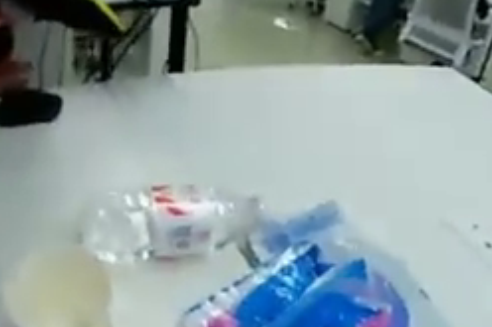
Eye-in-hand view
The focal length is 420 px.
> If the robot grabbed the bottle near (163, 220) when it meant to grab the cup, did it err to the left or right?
Right.
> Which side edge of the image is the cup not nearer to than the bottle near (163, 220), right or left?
Right.
